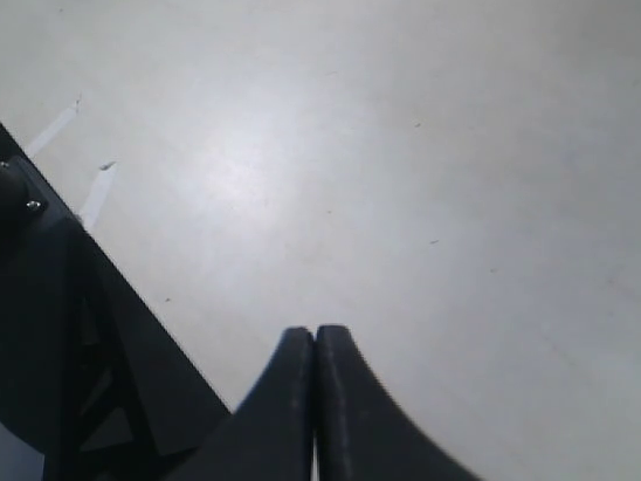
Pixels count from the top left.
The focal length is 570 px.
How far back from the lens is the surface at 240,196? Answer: 44.7 centimeters
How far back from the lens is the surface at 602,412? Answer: 29.6 centimeters
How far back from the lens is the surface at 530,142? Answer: 37.7 centimeters
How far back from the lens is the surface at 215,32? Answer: 55.3 centimeters
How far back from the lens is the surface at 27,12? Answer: 71.1 centimeters
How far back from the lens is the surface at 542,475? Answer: 29.4 centimeters
